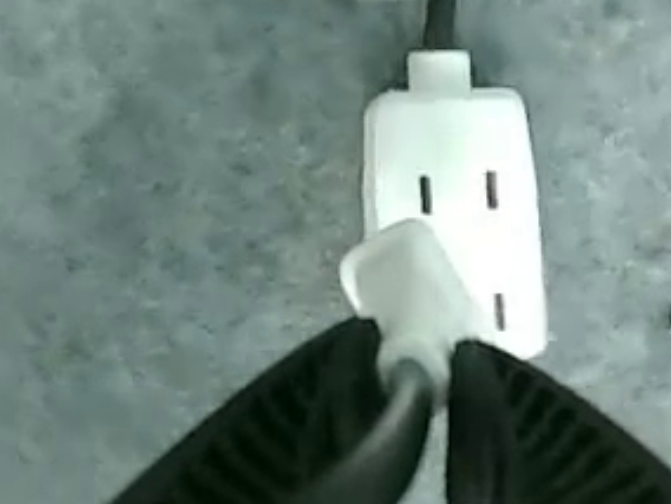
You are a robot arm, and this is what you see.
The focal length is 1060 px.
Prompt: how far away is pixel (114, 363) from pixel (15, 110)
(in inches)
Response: Around 1.9 inches

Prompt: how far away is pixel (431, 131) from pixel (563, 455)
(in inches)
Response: Around 3.6 inches

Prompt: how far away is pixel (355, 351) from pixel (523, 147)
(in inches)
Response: Around 3.2 inches

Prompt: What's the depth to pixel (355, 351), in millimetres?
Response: Around 119 millimetres

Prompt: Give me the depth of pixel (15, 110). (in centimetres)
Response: Around 20.3 centimetres

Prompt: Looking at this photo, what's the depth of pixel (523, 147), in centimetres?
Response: Around 18.8 centimetres

